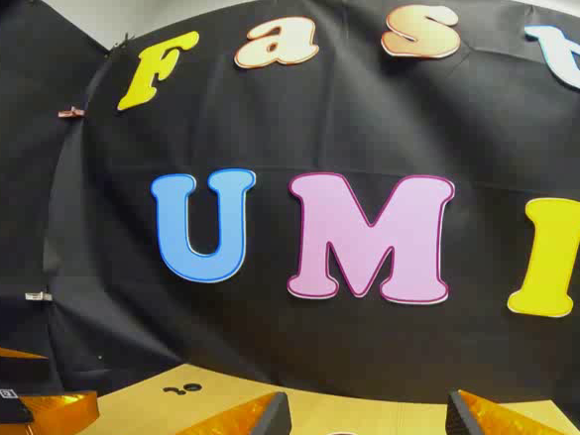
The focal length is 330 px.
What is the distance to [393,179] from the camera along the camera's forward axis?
1.414 feet

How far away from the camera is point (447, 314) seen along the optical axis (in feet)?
1.40

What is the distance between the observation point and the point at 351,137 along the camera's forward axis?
445 millimetres

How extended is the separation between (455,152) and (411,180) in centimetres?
8.2

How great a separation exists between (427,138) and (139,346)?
2.332ft

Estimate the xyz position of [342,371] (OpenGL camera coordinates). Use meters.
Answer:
(0.081, -0.305, -0.493)

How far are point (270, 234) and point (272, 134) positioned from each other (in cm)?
17.8

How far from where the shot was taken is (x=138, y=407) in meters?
0.47

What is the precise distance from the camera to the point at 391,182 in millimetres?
432

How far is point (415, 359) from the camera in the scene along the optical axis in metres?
0.45

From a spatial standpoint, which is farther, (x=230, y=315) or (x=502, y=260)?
(x=230, y=315)

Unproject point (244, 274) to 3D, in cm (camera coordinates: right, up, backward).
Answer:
(-7.9, -10.7, -52.4)

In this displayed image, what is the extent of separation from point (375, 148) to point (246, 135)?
205mm

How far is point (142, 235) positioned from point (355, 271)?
1.327ft

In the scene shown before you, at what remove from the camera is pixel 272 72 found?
47.4 cm

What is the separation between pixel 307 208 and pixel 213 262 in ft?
0.65

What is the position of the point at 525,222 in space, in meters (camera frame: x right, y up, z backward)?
(0.343, 0.001, -0.374)

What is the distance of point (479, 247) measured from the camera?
0.41 meters

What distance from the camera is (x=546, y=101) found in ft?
1.12
